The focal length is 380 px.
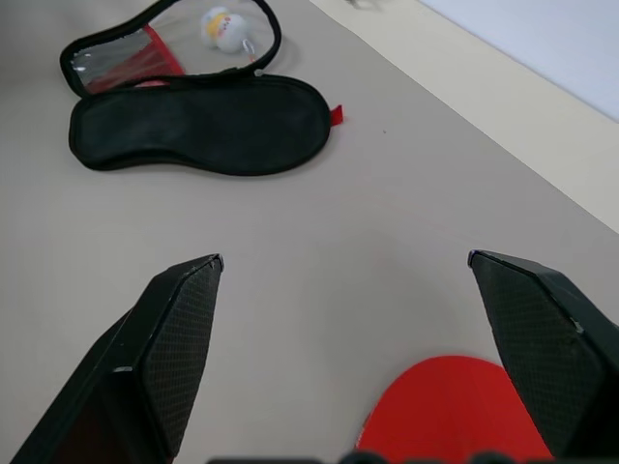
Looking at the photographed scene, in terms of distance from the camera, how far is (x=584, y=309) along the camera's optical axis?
6.7cm

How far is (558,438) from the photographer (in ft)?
0.222

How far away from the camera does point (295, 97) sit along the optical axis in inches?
17.11

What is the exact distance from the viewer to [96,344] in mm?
64

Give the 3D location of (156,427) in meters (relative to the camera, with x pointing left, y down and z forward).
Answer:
(0.025, 0.033, 0.064)

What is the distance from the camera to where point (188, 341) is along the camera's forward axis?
7.7 cm

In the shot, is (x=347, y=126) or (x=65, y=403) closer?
(x=65, y=403)

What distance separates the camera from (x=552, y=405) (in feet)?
0.227

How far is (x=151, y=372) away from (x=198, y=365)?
0.076 feet

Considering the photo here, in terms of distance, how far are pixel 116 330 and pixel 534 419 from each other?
82mm

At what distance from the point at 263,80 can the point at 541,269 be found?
0.420 meters

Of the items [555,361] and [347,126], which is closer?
[555,361]

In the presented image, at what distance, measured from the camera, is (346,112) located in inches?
17.37

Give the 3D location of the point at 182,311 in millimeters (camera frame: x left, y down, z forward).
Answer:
(24, 16, 74)

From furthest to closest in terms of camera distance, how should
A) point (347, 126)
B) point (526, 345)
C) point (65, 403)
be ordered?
point (347, 126)
point (526, 345)
point (65, 403)

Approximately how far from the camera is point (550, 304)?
70 mm

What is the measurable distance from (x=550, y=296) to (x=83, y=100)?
0.459 meters

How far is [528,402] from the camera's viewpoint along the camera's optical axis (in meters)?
0.077

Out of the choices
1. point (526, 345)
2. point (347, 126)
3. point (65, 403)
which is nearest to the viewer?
point (65, 403)

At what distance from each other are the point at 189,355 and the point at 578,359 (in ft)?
0.233

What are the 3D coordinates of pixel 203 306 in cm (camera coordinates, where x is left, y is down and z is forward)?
(2.4, 1.7, 8.9)
